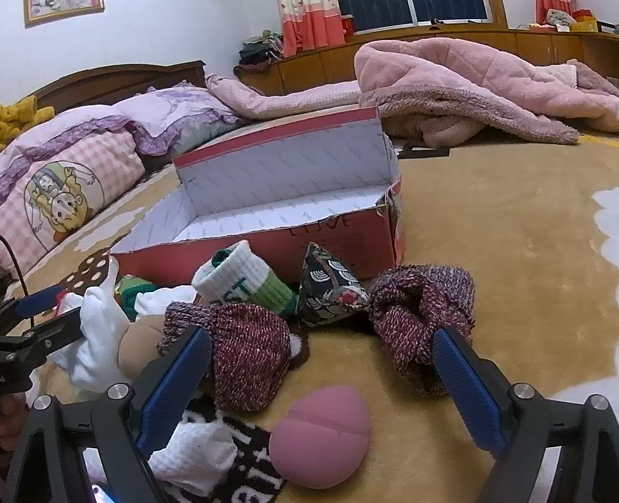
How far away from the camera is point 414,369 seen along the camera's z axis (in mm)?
117

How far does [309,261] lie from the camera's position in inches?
6.93

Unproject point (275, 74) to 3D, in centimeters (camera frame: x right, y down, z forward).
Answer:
(-30.0, -147.2, 221.6)

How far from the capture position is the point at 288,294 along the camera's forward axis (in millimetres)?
190

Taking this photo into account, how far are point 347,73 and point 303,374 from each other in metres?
2.361

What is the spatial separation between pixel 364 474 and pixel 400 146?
1.450 ft

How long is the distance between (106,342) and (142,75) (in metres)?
1.943

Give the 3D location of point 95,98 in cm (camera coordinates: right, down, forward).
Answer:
(-117.4, -81.8, 118.7)

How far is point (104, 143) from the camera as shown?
2.390 feet

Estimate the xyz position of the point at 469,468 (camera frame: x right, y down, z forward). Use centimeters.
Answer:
(6.4, 9.0, 8.7)

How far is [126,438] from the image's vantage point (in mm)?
50

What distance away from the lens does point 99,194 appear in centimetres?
72.9

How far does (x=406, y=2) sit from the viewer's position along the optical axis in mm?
1897

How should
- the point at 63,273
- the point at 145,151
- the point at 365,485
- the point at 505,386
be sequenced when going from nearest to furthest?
the point at 505,386, the point at 365,485, the point at 63,273, the point at 145,151

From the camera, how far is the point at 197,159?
1.177 ft

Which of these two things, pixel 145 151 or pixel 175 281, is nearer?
pixel 175 281

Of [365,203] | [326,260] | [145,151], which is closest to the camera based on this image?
[326,260]

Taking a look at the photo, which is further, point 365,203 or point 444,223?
point 365,203

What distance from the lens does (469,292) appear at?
0.135 meters

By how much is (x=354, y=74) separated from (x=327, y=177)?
2106mm

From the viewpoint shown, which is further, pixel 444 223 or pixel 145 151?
pixel 145 151

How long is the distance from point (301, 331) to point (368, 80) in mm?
455

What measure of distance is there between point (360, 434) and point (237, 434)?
7.0cm
